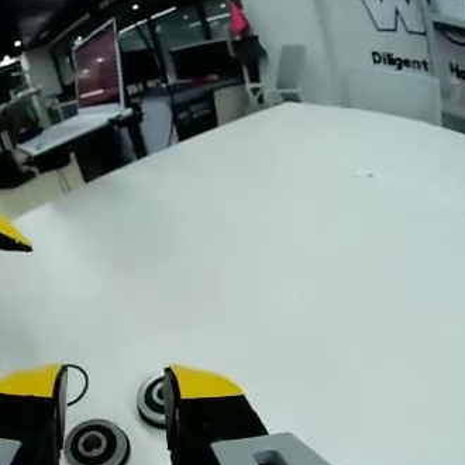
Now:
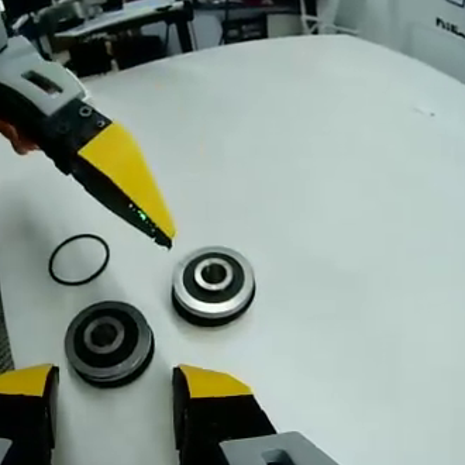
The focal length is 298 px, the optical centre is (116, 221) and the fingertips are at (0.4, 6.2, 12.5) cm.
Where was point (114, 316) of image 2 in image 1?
[98, 430]
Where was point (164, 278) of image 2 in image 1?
[133, 396]
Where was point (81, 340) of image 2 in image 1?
[75, 448]
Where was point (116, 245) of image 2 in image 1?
[92, 372]
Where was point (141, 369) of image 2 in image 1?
[121, 464]
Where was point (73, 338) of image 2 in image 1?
[70, 447]
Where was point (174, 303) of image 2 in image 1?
[143, 416]
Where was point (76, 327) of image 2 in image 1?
[71, 440]
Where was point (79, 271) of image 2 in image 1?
[67, 395]
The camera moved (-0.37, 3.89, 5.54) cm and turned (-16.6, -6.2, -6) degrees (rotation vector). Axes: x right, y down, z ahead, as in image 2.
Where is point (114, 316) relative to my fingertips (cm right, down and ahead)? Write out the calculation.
Same point in image 1: (98, 430)
Lens distortion: too large to triangulate
Depth ≈ 13.7 cm
Right of the camera = (x − centre x) × depth ÷ focal length = (114 − 116) × 13.7 ÷ 298 = -0.1 cm
Down from the camera = (y − centre y) × depth ÷ focal length = (316 − 221) × 13.7 ÷ 298 = 4.4 cm
From the fingertips = (right, down, depth) − fingertips = (-0.1, 4.4, 13.7) − (0.4, 6.2, 12.5) = (-0.5, -1.8, 1.2) cm
Between the fingers? maybe
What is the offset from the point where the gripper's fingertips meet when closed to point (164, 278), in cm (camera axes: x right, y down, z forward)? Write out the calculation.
Same point in image 1: (133, 396)
Lens distortion: too large to triangulate
Depth ≈ 17.1 cm
Right of the camera = (x − centre x) × depth ÷ focal length = (164 − 116) × 17.1 ÷ 298 = 2.8 cm
Down from the camera = (y − centre y) × depth ÷ focal length = (278 − 221) × 17.1 ÷ 298 = 3.3 cm
From the fingertips = (right, down, depth) − fingertips = (2.8, 3.3, 17.1) − (0.4, 6.2, 12.5) = (2.4, -2.9, 4.6) cm
Between the fingers? no
